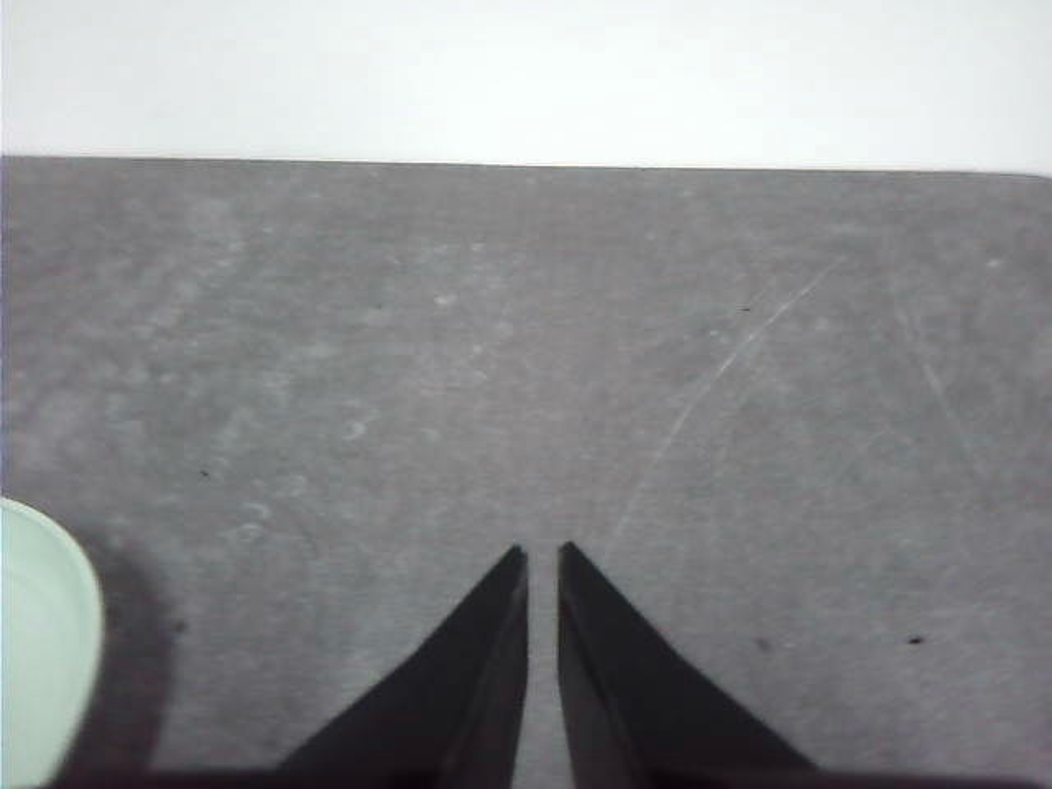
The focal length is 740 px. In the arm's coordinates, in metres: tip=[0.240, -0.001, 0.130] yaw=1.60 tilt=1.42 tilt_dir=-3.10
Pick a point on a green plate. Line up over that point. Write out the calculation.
Green plate: at (41, 643)
Where the gripper would land: below the image
Offset right in the image ≈ -0.168 m
Offset up in the image ≈ 0.077 m
Image right, in the arm's axes = (cos(yaw), sin(yaw)) = (cos(1.60), sin(1.60)) = (-0.029, 1.000)
Image up, in the arm's axes = (-sin(yaw), cos(yaw)) = (-1.000, -0.029)
Move = offset right * image right + offset up * image up = -0.168 * (-0.029, 1.000) + 0.077 * (-1.000, -0.029) = (-0.072, -0.170) m
Target = tip + move = (0.240, -0.001) + (-0.072, -0.170) = (0.168, -0.171) m
Distance to move = sqrt((-0.072)^2 + (-0.170)^2) = 0.185 m
Lined up already (within 0.02 m)? 0.185 >= 0.02, so no
